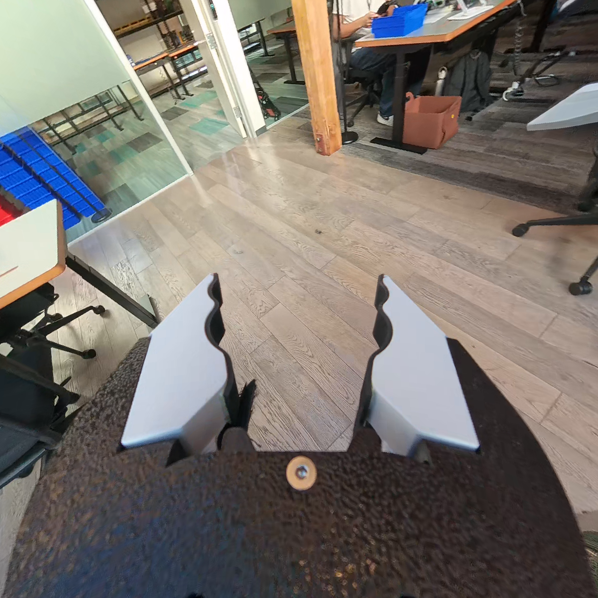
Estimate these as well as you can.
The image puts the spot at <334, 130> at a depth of 236 centimeters.
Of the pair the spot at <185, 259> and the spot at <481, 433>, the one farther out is the spot at <185, 259>.
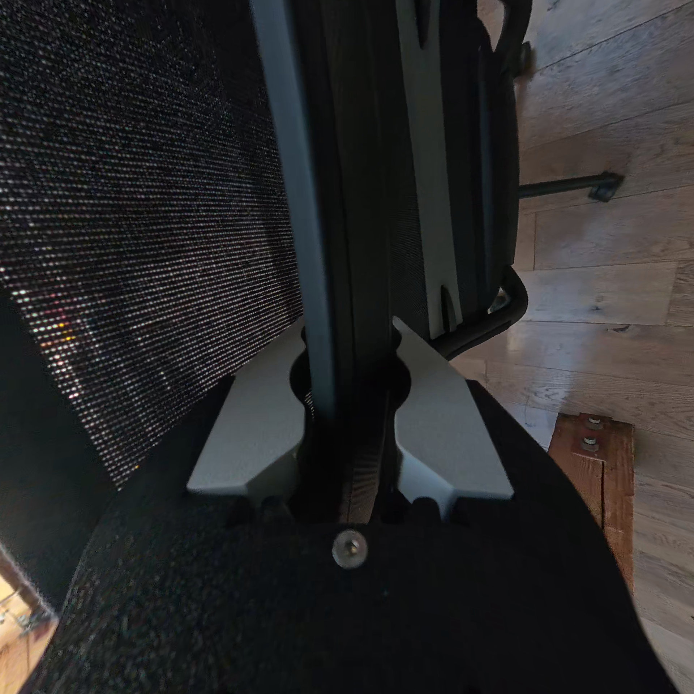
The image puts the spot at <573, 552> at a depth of 5 centimeters.
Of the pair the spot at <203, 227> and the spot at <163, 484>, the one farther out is the spot at <203, 227>.
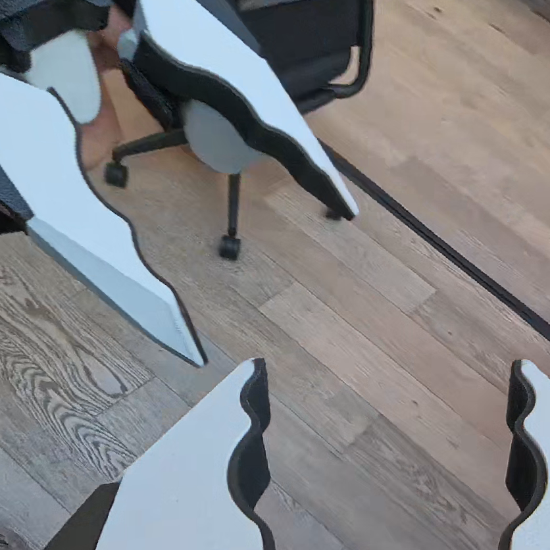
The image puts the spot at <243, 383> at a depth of 12 centimeters.
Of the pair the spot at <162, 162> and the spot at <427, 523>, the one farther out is the spot at <162, 162>.
